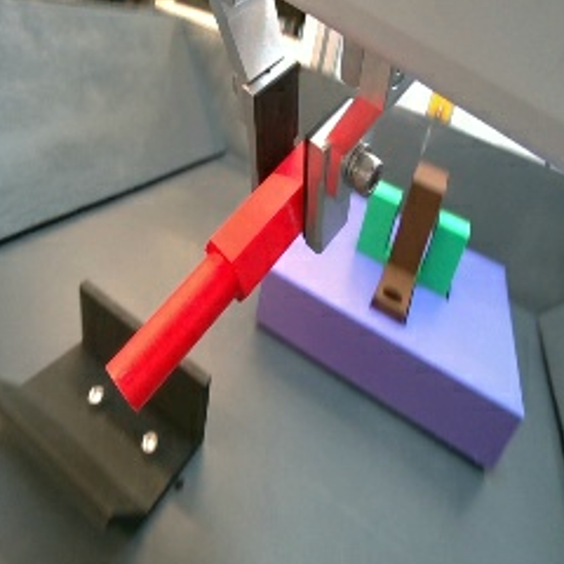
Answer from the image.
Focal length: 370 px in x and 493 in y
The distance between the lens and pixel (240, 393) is 30.6cm.
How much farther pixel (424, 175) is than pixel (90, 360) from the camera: 7.6cm.
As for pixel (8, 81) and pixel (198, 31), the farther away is pixel (198, 31).
